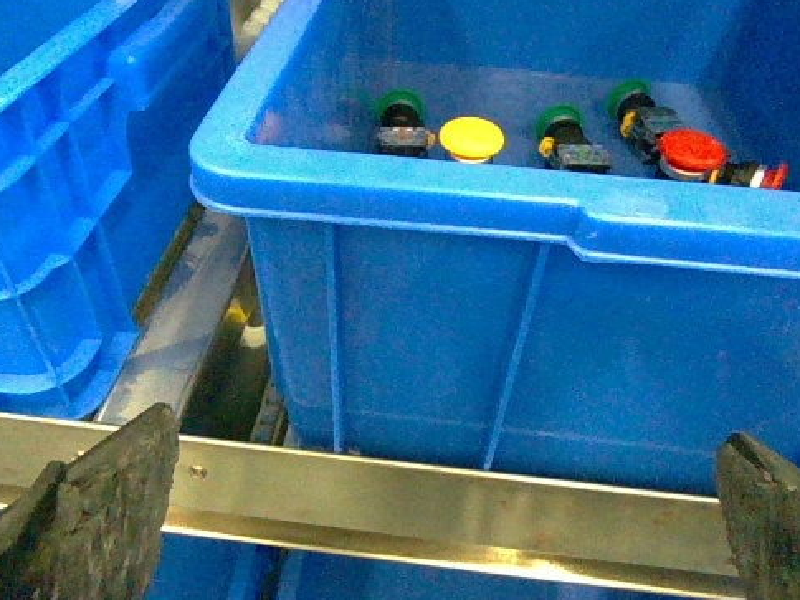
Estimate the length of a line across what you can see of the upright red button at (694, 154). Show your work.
Physical size ≈ 4.8 cm
Endpoints: (657, 151), (727, 157)
Size in the image = sqrt((727 - 657)^2 + (157 - 151)^2) = 70 px
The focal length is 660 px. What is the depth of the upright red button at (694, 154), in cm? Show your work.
Distance = focal length * physical size / size in the image = 660 * 4.8 / 70 = 45.3 cm
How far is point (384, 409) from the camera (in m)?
0.276
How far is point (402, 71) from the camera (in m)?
0.633
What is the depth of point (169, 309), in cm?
36.5
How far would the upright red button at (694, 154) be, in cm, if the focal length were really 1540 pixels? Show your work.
Distance = focal length * physical size / size in the image = 1540 * 4.8 / 70 = 105.6 cm
